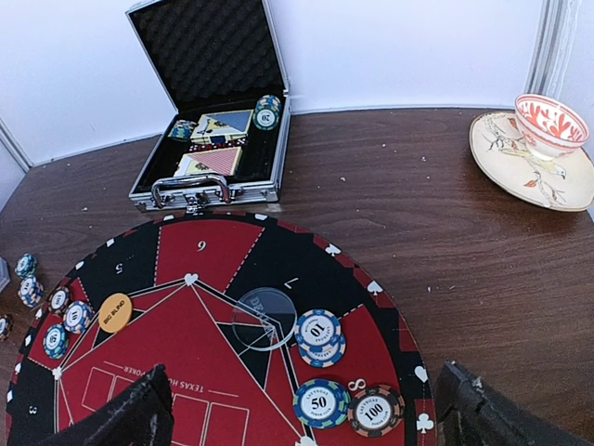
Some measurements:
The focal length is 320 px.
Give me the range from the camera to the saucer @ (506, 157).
It's 354 mm away.
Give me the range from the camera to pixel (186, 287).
It's 313 mm away.
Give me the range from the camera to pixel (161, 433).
It's 79 mm away.
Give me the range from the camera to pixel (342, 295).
It's 284 mm away.
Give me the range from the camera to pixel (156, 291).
It's 315 mm away.
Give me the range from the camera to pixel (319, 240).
It's 327 mm away.
